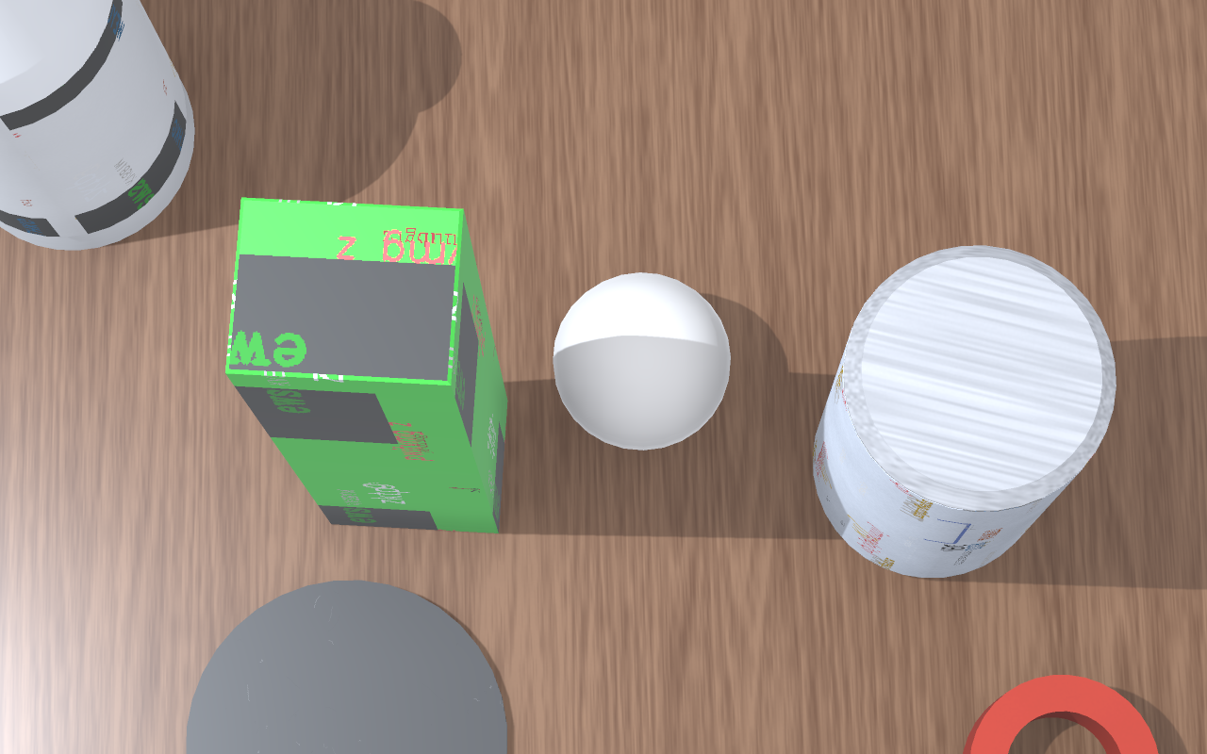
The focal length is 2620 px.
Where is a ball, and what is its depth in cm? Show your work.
Location: (641, 361)
Endpoints: (554, 373), (729, 349)
Size in the image = sqrt((729 - 554)^2 + (373 - 349)^2) = 177 px
True size: about 4.9 cm
Depth = focal length * true size / size in the image = 2620 * 4.9 / 177 = 72.5 cm
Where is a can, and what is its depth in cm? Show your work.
Location: (961, 409)
Endpoints: (838, 371), (1090, 458)
Size in the image = sqrt((1090 - 838)^2 + (458 - 371)^2) = 267 px
True size: about 6.4 cm
Depth = focal length * true size / size in the image = 2620 * 6.4 / 267 = 62.8 cm
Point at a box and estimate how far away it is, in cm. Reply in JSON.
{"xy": [372, 360], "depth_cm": 55.4}
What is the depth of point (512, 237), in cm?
76.7
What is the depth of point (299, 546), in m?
0.747
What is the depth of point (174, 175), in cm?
76.1
